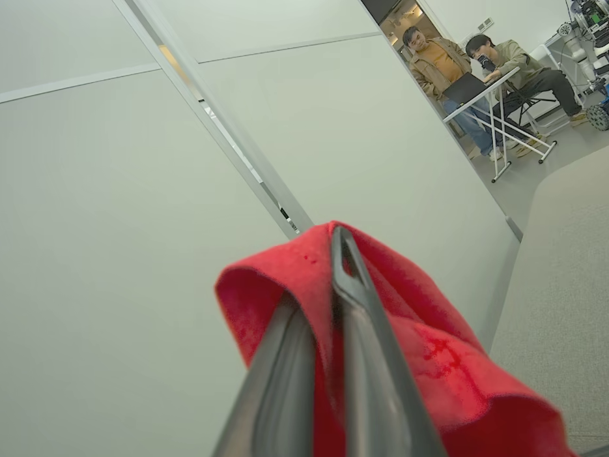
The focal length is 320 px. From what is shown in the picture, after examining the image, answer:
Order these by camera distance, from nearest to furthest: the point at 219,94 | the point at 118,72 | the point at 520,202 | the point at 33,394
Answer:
the point at 33,394 < the point at 118,72 < the point at 219,94 < the point at 520,202

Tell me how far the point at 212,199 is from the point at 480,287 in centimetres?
93.5

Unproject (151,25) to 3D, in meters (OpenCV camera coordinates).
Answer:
(-0.386, -0.513, 0.784)

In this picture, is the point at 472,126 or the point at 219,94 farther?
the point at 472,126

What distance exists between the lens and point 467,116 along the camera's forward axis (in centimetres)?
284.9

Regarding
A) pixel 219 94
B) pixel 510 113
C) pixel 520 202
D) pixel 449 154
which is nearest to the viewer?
pixel 219 94

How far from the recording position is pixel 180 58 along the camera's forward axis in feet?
2.607

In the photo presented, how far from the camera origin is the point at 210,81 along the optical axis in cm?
78.8

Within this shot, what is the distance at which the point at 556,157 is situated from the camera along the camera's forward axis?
88.82 inches

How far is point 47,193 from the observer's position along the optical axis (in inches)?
20.97

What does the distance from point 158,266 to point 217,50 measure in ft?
2.071

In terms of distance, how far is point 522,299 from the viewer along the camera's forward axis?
25.92 inches

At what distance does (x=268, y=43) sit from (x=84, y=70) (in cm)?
54.8

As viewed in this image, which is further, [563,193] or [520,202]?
[520,202]

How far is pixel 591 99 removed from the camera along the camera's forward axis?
7.321 feet

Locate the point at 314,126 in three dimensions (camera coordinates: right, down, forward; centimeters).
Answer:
(3.0, -29.9, 92.2)

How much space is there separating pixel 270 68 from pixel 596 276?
929 millimetres

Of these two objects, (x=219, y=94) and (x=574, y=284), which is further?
(x=219, y=94)

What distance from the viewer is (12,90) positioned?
56.2 centimetres

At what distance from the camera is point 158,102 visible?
0.714m

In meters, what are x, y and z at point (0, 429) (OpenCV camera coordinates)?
(-0.383, 0.254, 0.393)

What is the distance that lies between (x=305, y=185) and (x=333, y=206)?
94mm

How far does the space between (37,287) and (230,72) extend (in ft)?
2.128
